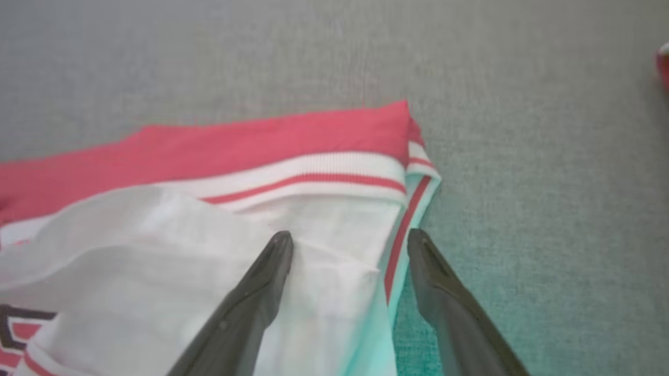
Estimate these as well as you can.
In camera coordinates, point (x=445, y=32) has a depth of 0.171 m.
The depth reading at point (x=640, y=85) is 0.144 m.
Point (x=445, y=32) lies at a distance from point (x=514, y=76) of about 0.047 m.
